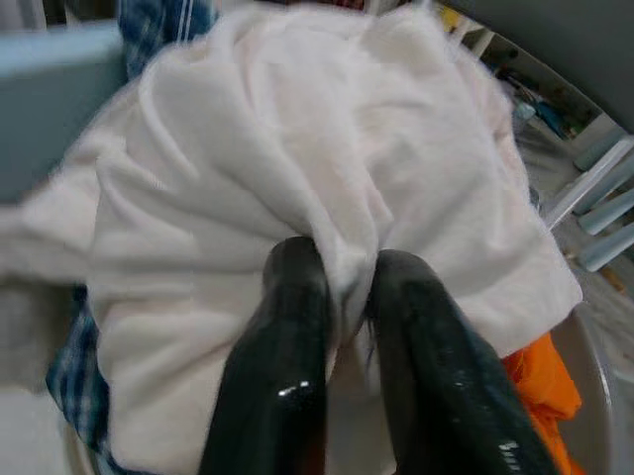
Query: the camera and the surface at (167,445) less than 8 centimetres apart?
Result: no
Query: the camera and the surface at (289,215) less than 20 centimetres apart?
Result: yes
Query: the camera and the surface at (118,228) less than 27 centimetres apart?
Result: yes
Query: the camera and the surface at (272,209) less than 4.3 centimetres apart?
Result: no
